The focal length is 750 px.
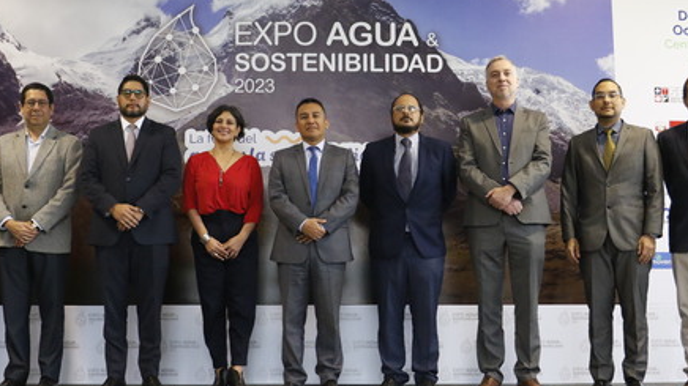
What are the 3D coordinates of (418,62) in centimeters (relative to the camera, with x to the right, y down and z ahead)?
(48, -83, 482)

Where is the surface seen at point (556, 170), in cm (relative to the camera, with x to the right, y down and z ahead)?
(135, -14, 482)

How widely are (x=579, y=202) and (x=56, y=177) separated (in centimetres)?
287

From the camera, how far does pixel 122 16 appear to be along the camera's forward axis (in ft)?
15.7

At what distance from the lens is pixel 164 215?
3.99 meters

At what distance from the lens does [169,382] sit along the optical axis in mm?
4471

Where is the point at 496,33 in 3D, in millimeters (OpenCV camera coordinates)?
(978, -1024, 4880)

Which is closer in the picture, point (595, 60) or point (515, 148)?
point (515, 148)

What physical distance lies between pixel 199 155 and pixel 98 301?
1.19 meters

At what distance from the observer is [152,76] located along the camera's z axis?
4.75 metres

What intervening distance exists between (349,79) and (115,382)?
7.54ft

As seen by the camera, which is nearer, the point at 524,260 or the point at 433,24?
the point at 524,260

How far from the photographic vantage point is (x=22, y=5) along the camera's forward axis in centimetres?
479

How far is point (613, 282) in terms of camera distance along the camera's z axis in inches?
156

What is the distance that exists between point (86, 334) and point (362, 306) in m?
1.70

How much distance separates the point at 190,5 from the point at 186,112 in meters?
0.71

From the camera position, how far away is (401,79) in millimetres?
4797

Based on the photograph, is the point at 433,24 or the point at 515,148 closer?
the point at 515,148

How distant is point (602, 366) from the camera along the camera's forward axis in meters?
3.91

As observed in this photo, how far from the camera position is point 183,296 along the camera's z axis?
457 centimetres

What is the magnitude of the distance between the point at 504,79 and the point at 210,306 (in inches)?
78.8
